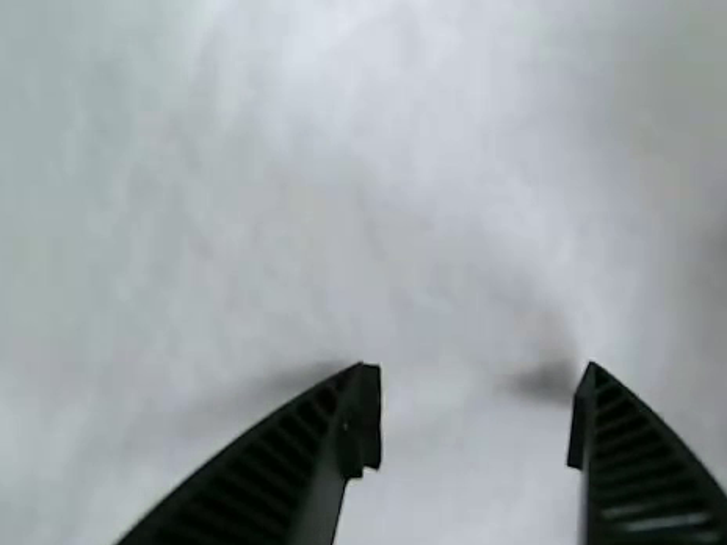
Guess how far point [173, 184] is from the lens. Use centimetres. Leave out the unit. 12.3
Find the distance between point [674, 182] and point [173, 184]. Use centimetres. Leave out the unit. 8.6
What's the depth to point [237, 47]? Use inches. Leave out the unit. 4.7
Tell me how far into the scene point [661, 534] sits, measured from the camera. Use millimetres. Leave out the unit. 84
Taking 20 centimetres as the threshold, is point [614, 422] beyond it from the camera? No.
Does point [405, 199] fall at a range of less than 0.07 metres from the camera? No.
